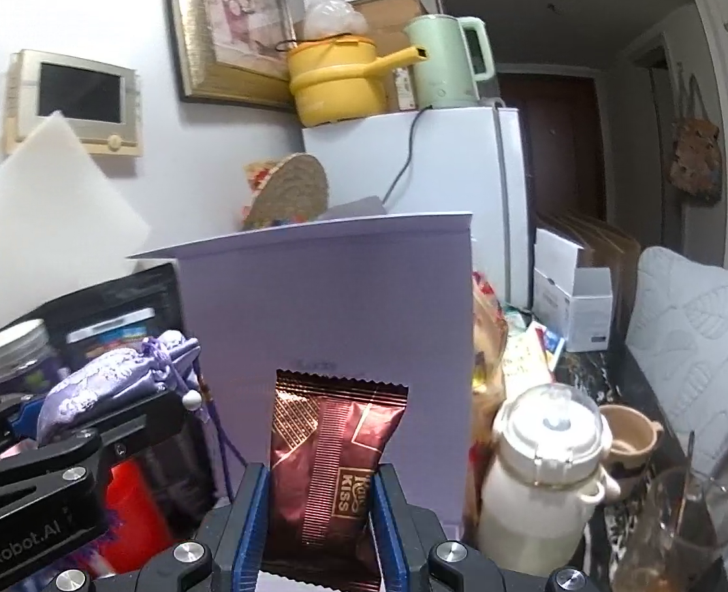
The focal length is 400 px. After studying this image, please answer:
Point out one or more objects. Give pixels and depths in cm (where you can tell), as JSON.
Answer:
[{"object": "small cup", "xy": [629, 431], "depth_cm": 34.5}, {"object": "fridge", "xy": [459, 164], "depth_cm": 86.1}, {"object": "white lidded pot", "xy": [543, 483], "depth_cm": 23.1}, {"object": "spoon", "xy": [685, 491]}, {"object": "dark red snack packet", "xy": [328, 478], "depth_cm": 10.5}]

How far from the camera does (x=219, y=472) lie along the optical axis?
321 millimetres

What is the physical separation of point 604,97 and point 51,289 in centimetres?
390.0

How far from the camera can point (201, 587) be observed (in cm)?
5.7

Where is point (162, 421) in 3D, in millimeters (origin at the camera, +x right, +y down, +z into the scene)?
(-77, 46, 135)

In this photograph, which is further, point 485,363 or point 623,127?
point 623,127

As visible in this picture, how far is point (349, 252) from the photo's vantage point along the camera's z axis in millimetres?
264

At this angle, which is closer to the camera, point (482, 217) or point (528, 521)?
point (528, 521)

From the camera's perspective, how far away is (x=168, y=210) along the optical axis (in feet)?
2.024

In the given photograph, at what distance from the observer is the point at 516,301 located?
35.64 inches

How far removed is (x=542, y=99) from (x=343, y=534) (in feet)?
12.777

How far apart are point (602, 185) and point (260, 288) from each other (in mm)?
3755

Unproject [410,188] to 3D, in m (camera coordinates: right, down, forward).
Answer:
(0.109, -0.250, 0.909)

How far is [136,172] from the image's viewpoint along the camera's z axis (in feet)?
1.785

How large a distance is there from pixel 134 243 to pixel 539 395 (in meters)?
0.528

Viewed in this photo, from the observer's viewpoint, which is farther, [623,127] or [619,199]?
[619,199]

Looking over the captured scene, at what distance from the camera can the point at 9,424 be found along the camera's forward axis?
0.386 ft

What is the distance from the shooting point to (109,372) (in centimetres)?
12.9
